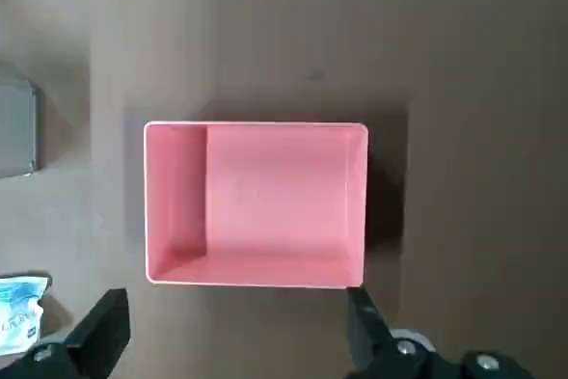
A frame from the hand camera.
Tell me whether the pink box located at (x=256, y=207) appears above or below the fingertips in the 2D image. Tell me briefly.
In the 2D image, the pink box located at (x=256, y=207) is above the fingertips.
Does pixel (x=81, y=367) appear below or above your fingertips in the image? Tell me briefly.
Pixel (x=81, y=367) appears below the fingertips in the image.
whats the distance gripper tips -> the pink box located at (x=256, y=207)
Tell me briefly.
408 millimetres.
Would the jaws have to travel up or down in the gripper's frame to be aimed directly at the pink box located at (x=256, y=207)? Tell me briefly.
You'd move down.
